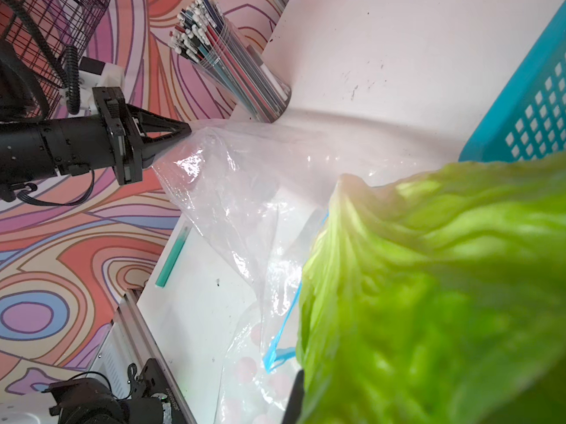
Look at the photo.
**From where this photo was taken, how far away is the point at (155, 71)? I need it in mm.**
604 mm

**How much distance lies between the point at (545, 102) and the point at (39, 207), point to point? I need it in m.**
0.702 m

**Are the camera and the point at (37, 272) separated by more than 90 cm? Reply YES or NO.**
NO

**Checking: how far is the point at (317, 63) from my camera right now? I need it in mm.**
512 mm

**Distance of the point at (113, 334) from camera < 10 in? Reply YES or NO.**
NO

